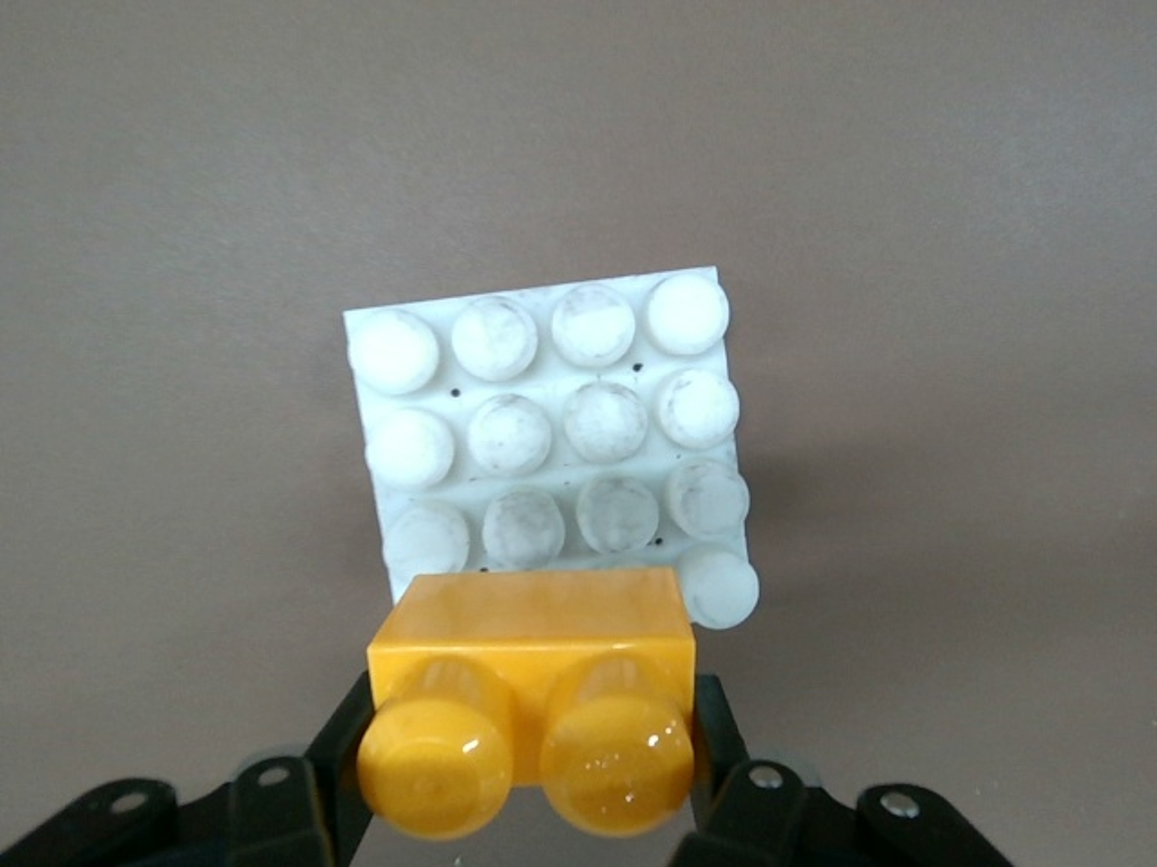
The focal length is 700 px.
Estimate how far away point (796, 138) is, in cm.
24.9
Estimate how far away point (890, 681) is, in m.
0.278
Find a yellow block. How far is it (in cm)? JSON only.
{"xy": [516, 678], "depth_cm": 13.3}
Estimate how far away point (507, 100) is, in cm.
23.6
